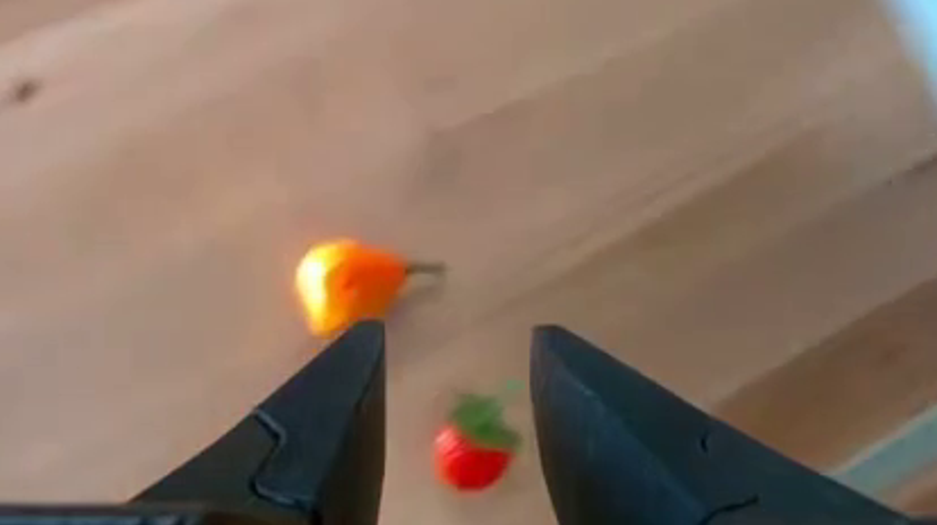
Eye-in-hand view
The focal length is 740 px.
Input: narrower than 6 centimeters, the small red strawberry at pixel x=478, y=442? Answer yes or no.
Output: yes
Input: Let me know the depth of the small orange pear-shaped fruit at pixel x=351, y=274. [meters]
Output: 0.233 meters
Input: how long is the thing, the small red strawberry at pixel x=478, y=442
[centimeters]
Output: 3.5 centimeters
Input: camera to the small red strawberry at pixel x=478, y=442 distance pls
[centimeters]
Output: 24.5 centimeters
